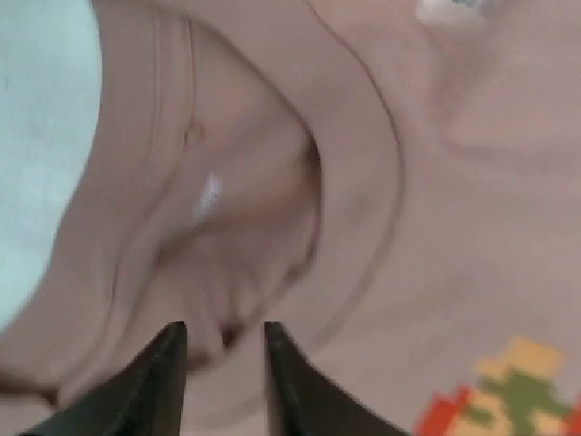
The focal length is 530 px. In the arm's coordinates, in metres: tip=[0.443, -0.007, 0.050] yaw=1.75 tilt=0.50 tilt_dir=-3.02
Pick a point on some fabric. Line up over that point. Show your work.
Fabric: at (404, 171)
Where the gripper would land: (226, 284)
Error right in the image: about 0.056 m
Error up in the image: about 0.039 m
Image right, in the arm's axes = (cos(yaw), sin(yaw)) = (cos(1.75), sin(1.75)) = (-0.178, 0.984)
Image up, in the arm's axes = (-sin(yaw), cos(yaw)) = (-0.984, -0.178)
Move = error right * image right + error up * image up = 0.056 * (-0.178, 0.984) + 0.039 * (-0.984, -0.178) = (-0.048, 0.048) m
New position = tip + move = (0.443, -0.007) + (-0.048, 0.048) = (0.395, 0.041) m
Length of the move = sqrt((-0.048)^2 + 0.048^2) = 0.068 m
Lined up already (within 0.02 m)? 0.068 >= 0.02, so no
